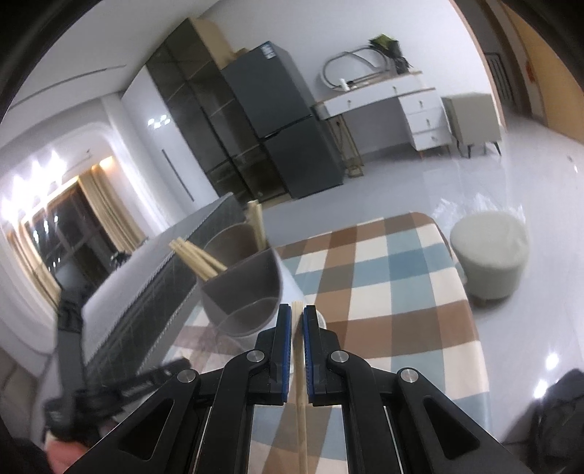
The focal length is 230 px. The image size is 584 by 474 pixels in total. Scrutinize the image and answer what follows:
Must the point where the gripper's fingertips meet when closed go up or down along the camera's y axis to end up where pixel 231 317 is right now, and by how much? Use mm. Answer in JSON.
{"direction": "down", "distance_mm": 36}

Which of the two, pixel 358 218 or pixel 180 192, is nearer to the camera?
pixel 358 218

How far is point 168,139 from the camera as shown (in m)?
2.003

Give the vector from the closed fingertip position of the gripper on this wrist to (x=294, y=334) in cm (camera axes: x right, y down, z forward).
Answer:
(-0.3, 0.7, -1.3)

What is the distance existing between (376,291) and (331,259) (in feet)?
0.452

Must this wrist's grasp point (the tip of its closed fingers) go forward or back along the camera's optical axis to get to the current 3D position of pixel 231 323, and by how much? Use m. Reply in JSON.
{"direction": "forward", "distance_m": 0.111}

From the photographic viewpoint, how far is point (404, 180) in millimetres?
1401

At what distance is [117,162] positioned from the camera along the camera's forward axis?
2.789m

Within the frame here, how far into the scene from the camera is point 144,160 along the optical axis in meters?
2.160

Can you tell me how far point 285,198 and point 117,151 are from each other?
2354mm

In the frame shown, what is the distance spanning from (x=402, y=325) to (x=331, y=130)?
2.041 meters

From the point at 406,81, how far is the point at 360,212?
1.127 meters

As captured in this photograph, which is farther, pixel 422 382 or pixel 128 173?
pixel 128 173

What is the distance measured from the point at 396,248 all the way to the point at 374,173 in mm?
1570

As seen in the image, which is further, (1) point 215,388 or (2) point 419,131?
(2) point 419,131

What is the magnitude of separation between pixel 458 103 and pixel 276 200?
1.842 meters

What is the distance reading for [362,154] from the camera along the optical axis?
2.072 m

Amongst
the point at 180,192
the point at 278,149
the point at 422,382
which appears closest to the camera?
the point at 422,382

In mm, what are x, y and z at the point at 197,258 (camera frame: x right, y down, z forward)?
(-127, 6, 266)

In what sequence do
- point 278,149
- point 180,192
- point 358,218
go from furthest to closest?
point 180,192
point 278,149
point 358,218

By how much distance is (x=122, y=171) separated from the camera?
2.866 metres

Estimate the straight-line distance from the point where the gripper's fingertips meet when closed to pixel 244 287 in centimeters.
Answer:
15.4

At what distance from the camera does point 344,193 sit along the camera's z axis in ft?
5.490

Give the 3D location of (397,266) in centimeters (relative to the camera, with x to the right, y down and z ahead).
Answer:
(16.1, 2.2, 33.9)

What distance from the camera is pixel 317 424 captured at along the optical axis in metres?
0.198

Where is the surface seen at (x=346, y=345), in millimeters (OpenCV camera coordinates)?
(64, 120, 273)

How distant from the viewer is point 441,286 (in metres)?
0.265
